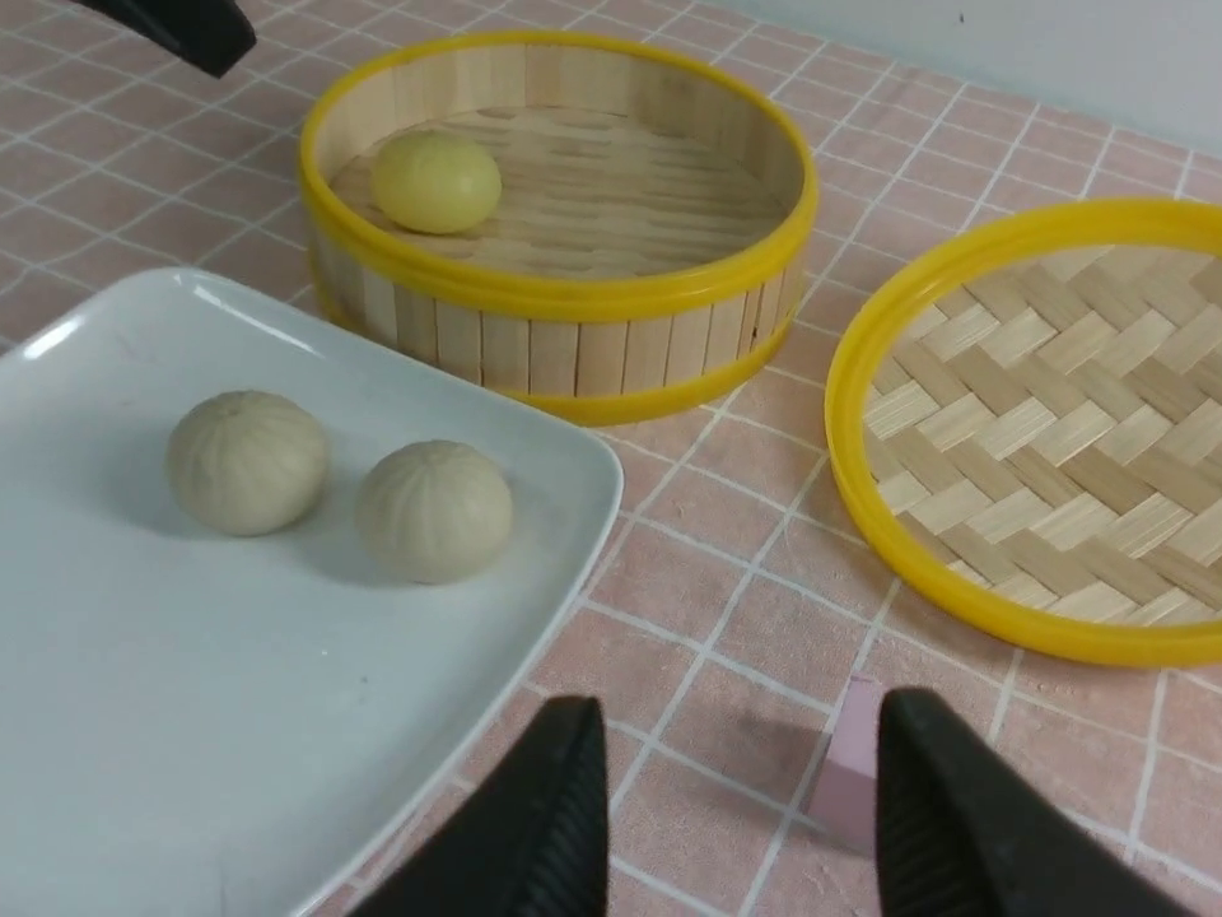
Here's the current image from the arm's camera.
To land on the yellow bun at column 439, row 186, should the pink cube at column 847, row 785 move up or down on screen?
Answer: Up
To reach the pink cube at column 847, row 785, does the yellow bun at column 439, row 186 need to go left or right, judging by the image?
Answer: Right
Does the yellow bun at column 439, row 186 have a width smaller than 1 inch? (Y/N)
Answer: N
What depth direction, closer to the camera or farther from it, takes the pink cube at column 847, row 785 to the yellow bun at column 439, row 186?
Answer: Farther
